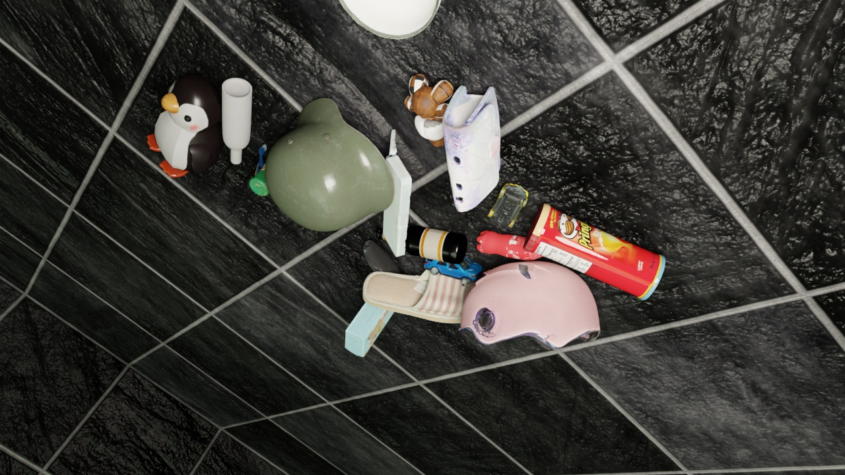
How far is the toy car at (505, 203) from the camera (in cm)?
104.1
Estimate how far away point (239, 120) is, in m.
1.129
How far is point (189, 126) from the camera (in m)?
1.083
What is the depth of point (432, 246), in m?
1.155
